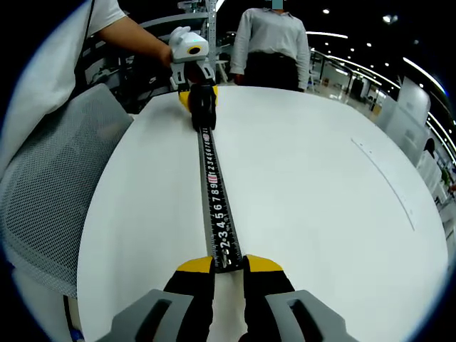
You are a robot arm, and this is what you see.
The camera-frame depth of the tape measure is 11 centimeters.
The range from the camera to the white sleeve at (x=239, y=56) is 72 centimeters.
